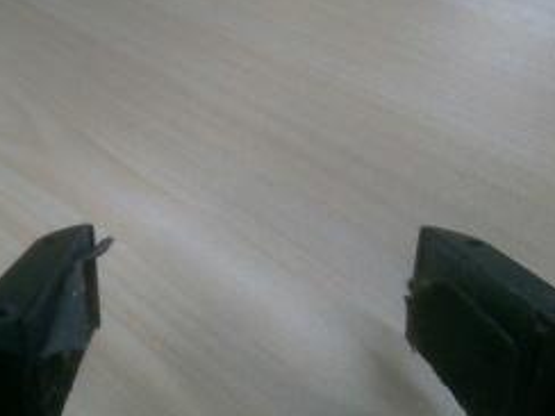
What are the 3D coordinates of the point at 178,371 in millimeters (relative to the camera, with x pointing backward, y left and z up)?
(-122, 25, -42)

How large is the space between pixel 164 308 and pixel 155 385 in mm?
20

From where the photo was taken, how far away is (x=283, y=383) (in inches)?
4.77

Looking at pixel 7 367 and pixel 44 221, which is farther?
pixel 44 221

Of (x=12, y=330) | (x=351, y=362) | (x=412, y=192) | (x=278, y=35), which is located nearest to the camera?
(x=12, y=330)

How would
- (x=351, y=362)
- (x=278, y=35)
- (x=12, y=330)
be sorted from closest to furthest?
(x=12, y=330), (x=351, y=362), (x=278, y=35)

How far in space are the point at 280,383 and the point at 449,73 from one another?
114 mm

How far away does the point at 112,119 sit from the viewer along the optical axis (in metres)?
0.163

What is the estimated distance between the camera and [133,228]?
14.2cm

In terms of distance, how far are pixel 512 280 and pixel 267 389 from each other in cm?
6.6

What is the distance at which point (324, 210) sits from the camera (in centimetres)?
14.6

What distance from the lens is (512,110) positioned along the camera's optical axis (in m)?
0.163

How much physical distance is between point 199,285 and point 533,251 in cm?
8.9

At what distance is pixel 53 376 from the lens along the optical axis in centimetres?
7.1

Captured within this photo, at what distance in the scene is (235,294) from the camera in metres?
0.133

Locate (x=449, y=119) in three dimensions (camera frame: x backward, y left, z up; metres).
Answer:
(-0.162, -0.052, 0.027)

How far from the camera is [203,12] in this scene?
0.620ft

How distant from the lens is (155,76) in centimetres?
17.3

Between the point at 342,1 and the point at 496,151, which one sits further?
the point at 342,1

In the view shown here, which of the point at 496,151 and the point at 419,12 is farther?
the point at 419,12

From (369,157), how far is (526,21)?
8.0 centimetres

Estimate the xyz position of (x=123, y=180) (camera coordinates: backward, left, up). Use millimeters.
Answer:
(-151, 48, 9)

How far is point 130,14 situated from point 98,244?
0.100 m
